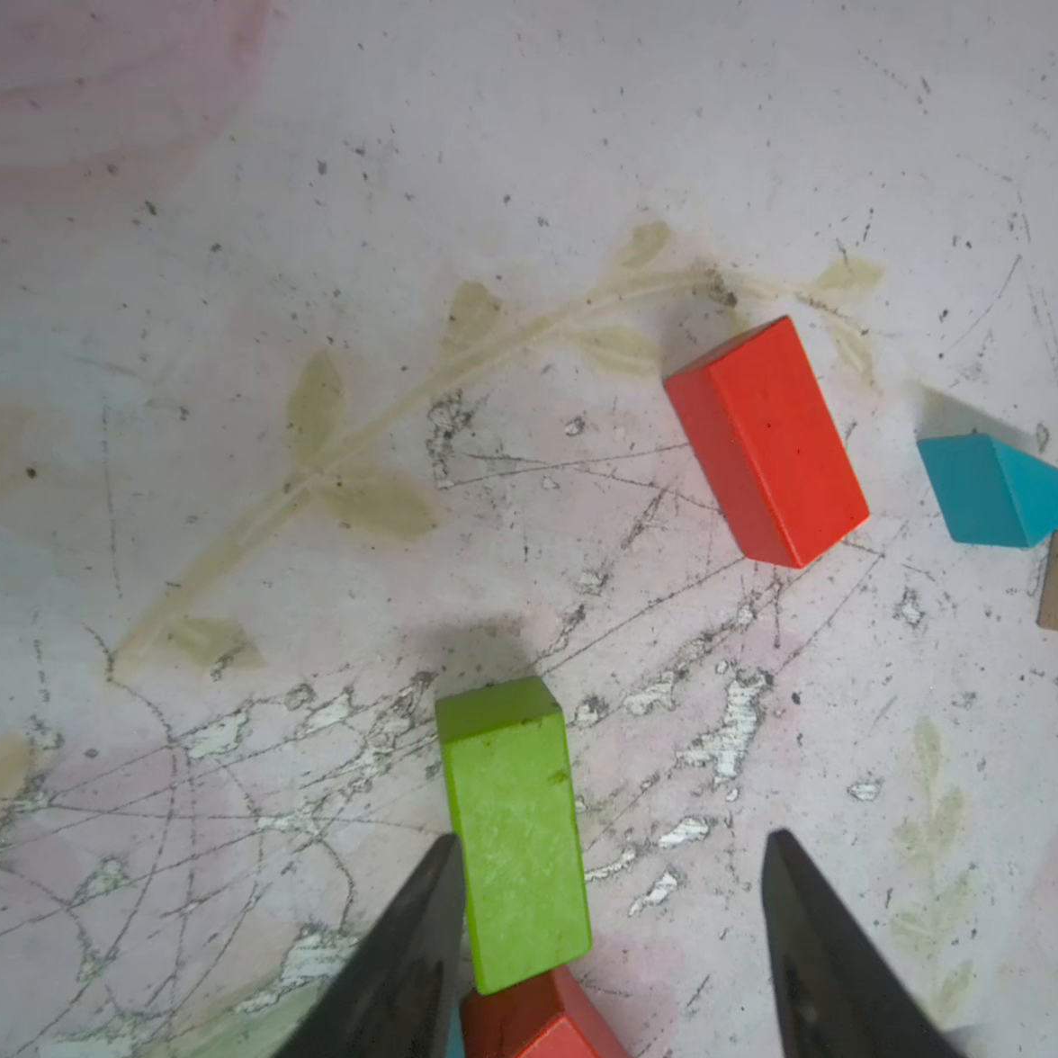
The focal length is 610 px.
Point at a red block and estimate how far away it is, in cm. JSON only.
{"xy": [749, 402], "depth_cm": 16.1}
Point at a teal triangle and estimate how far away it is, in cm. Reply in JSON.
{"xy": [1050, 492], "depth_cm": 20.1}
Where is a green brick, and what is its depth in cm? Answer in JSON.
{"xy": [504, 729], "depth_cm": 14.4}
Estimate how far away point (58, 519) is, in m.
0.136
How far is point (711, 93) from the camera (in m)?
0.184
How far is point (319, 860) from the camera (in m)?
0.159
